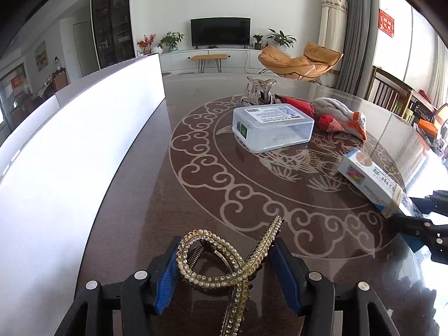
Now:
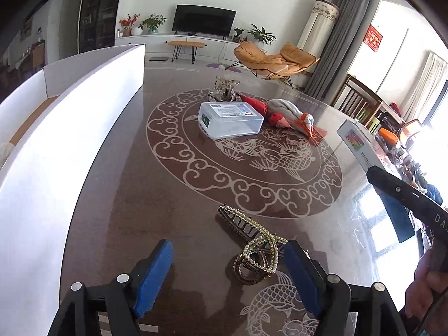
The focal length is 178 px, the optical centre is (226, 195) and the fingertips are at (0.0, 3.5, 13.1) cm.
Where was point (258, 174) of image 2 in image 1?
[319, 198]
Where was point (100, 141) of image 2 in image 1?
[114, 168]
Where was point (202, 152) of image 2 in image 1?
[244, 174]
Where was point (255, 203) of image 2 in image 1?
[321, 242]
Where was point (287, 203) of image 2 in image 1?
[357, 235]
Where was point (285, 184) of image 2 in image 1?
[353, 208]
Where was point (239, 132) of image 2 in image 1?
[287, 140]
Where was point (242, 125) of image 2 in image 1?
[289, 131]
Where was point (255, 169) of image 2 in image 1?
[315, 191]
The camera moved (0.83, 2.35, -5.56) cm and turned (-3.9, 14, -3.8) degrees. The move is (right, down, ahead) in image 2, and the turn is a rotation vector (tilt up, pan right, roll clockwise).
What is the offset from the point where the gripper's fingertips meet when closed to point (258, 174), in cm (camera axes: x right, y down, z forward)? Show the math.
Match in image 1: (319, 198)
Lens distortion: too large to triangulate
Depth by eye ~ 22.5 cm
Right of the camera = (x - centre x) * depth / focal length = (258 - 226) * 22.5 / 178 = 4.0 cm
Down from the camera = (y - centre y) * depth / focal length = (174 - 195) * 22.5 / 178 = -2.7 cm
Offset = (right, down, depth) - fingertips = (4.0, -2.7, 22.5) - (0.0, 3.5, 13.1) = (4.0, -6.2, 9.4) cm
Between the fingers? no
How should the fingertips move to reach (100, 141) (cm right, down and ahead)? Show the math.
Match in image 1: (114, 168)
Lens distortion: too large to triangulate
Depth by eye ~ 18.2 cm
Right of the camera ~ -16.6 cm
Down from the camera ~ -7.2 cm
Offset = (right, down, depth) - fingertips = (-16.6, -7.2, 18.2) - (0.0, 3.5, 13.1) = (-16.6, -10.7, 5.1) cm
Between the fingers? no
